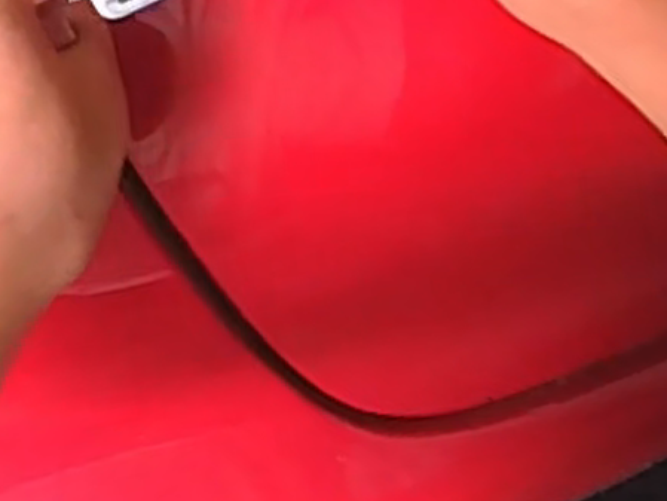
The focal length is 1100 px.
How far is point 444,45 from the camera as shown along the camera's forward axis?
25.00 inches

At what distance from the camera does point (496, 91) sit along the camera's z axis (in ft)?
2.113

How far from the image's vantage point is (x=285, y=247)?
0.713 metres

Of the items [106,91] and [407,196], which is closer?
[106,91]

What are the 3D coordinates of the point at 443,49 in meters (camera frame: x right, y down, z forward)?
(0.065, -0.118, 0.637)

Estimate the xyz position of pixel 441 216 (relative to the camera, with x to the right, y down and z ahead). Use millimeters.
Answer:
(69, -22, 694)

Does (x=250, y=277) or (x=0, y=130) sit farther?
(x=250, y=277)

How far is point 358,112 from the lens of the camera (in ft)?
2.198

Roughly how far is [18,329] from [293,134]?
0.380 m

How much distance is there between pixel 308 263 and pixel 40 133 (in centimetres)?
42.0

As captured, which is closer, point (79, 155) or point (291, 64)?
point (79, 155)

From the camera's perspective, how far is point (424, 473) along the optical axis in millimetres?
837

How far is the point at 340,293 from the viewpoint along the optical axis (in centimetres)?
72.5

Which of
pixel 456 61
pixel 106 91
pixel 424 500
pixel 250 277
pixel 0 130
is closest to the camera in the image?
pixel 0 130

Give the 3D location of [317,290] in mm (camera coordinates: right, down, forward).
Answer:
(-10, 26, 724)

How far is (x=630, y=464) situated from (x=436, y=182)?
247 millimetres

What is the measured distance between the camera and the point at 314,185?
695 mm

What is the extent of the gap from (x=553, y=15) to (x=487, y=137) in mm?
328

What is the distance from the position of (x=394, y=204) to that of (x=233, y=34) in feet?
0.475

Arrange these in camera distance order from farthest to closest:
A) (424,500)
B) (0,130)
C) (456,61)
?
(424,500), (456,61), (0,130)

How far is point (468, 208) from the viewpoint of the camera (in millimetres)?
686

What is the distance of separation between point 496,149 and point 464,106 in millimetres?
34

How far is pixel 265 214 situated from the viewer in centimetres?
70.2
